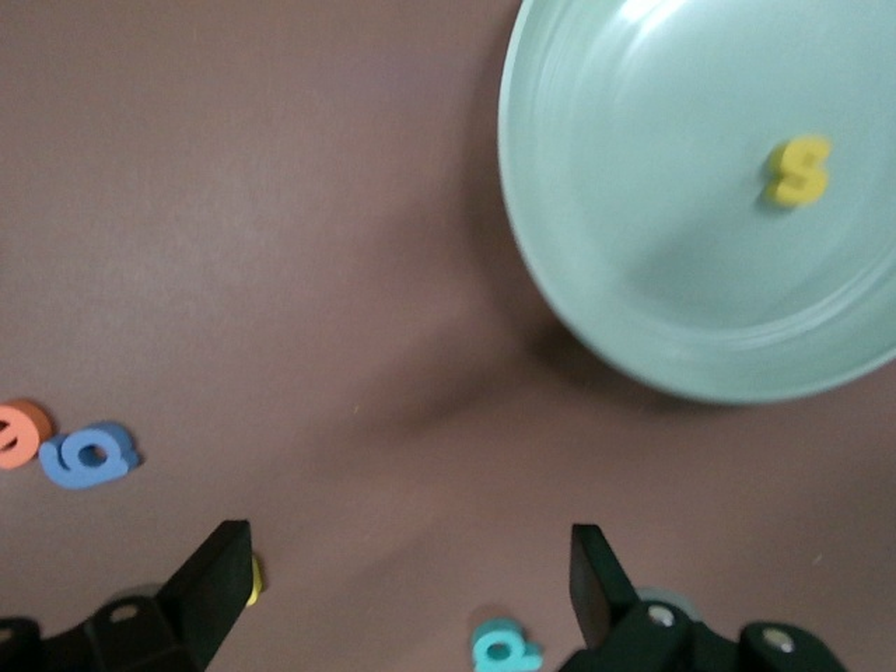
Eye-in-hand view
Question: Where is the pale mint-green round plate at <648, 111> relative to my fingertips, in my own frame in m? No need to be exact.
Answer: 0.09 m to the right, 0.14 m up, 0.05 m forward

